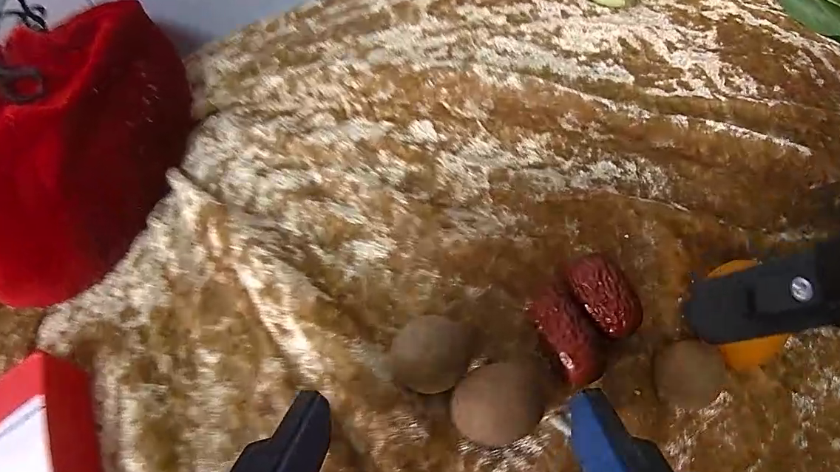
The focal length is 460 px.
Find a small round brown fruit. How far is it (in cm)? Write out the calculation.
Location: (433, 348)
Opposite edges: (416, 392), (443, 317)
Size in pixels = √((443 − 416)² + (392 − 317)²) = 80 px
Real size ≈ 2.3 cm
Depth = focal length × real size / size in pixels = 460 × 2.3 / 80 = 13.2 cm
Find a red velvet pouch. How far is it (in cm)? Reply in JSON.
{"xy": [84, 181], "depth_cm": 14.1}
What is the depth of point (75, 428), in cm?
12.6
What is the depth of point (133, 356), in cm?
14.7
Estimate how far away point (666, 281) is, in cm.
13.6
